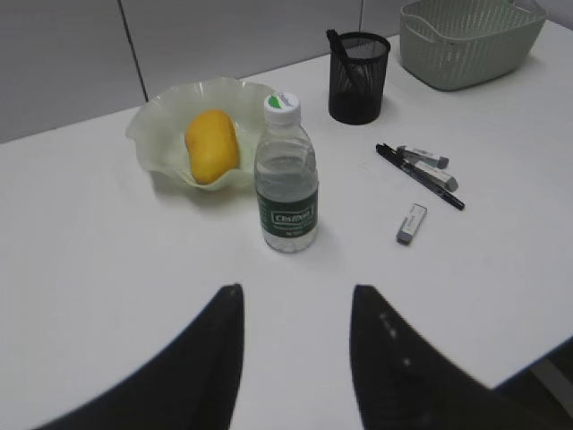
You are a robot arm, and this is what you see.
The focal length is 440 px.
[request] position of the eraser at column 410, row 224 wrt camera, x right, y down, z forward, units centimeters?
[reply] (13.3, 2.7, 47.5)
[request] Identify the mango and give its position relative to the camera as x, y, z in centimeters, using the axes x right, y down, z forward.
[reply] (-9.2, -7.7, 52.8)
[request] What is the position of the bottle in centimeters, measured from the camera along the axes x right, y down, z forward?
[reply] (-0.1, -3.3, 38.7)
